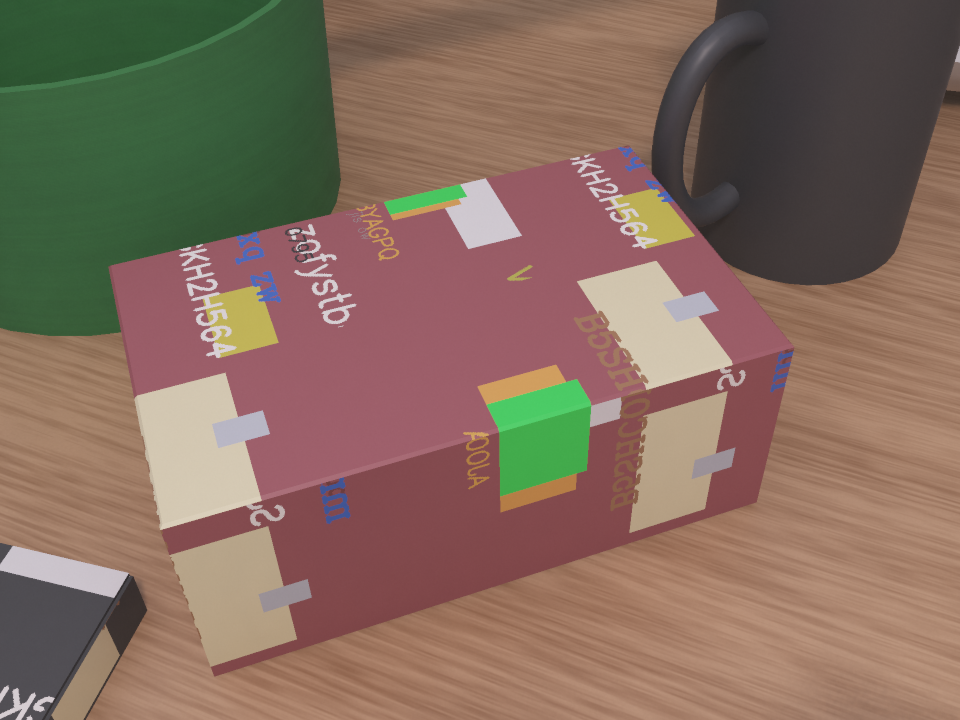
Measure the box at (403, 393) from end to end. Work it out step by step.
Real size ≈ 15.6 cm
Endpoints: (149, 475), (742, 284)
Apparent size = √((742 - 149)² + (475 - 284)²) = 623 px
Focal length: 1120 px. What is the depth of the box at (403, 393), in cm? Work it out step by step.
Depth = focal length · real size / apparent size = 1120 · 15.6 / 623 = 28.0 cm
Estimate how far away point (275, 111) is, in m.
0.363
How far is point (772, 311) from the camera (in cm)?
38.0
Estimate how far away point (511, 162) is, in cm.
44.6
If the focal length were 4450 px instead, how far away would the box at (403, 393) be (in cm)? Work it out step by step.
Depth = focal length · real size / apparent size = 4450 · 15.6 / 623 = 111.4 cm
